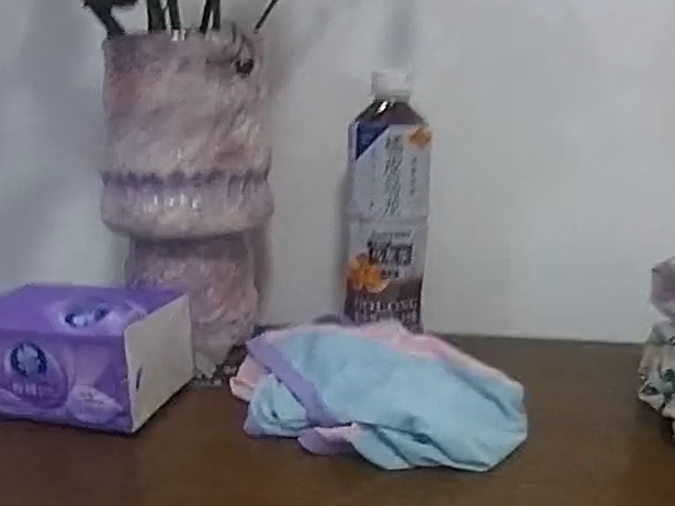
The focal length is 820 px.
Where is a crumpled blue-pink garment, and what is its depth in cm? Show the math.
Pixel: (385, 398)
Endpoints: (244, 392), (525, 399)
Size in pixels = sqrt((525 - 244)^2 + (399 - 392)^2) = 281 px
True size: about 17.4 cm
Depth = focal length * true size / size in pixels = 820 * 17.4 / 281 = 50.8 cm
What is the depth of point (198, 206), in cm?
55.6
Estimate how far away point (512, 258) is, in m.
0.677
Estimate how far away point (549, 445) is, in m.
0.489
